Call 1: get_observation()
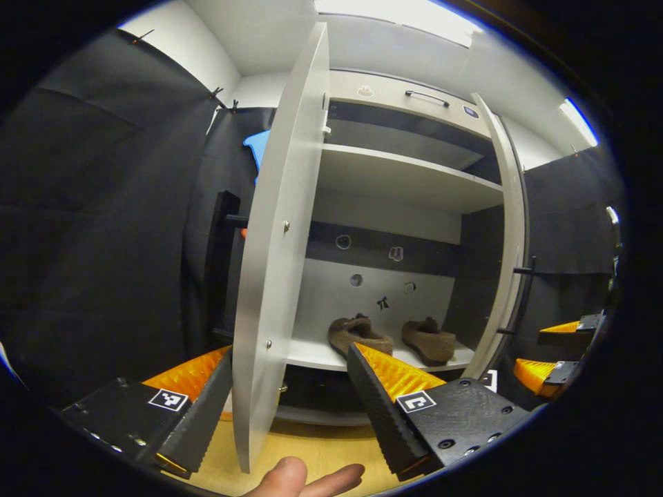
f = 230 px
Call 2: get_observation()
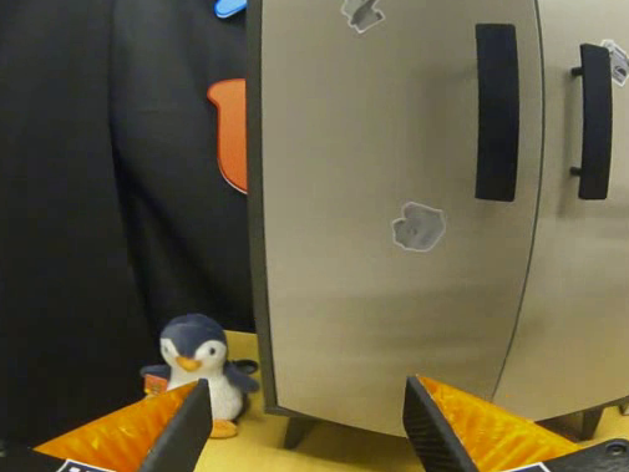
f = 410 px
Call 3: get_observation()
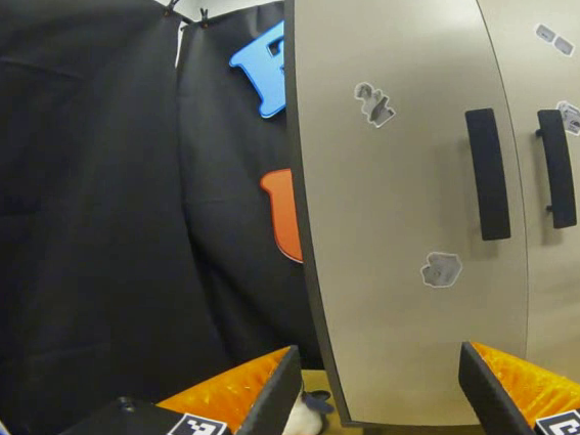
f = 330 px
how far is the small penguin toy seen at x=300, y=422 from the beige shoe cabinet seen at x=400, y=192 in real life distance from the beige shoe cabinet seen at x=400, y=192 to the small penguin toy seen at x=300, y=422 is roughly 48.2cm
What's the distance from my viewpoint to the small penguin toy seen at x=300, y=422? The estimated depth of the small penguin toy seen at x=300, y=422 from the camera is 47.9cm.
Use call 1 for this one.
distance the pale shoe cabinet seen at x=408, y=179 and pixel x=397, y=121 The vector from the pale shoe cabinet seen at x=408, y=179 to pixel x=397, y=121 has a length of 16.1cm.
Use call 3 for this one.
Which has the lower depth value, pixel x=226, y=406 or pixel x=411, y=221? When pixel x=226, y=406 and pixel x=411, y=221 are compared by distance to the camera, the closer is pixel x=226, y=406.
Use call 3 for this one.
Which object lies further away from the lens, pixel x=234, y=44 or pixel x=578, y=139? Ranking pixel x=234, y=44 and pixel x=578, y=139 by depth, the farther comes out as pixel x=234, y=44.
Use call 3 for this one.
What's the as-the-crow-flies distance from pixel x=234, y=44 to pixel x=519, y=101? From pixel x=234, y=44 to pixel x=519, y=101 it is 86.0cm.
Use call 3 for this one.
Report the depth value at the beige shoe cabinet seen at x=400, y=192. The beige shoe cabinet seen at x=400, y=192 sits 31.9cm from the camera.
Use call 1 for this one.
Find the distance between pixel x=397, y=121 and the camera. Seen from the camera, pixel x=397, y=121 lies at a depth of 40.5cm.
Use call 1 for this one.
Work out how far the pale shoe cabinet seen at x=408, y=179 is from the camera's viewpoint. From the lens, the pale shoe cabinet seen at x=408, y=179 is about 42.9cm away.
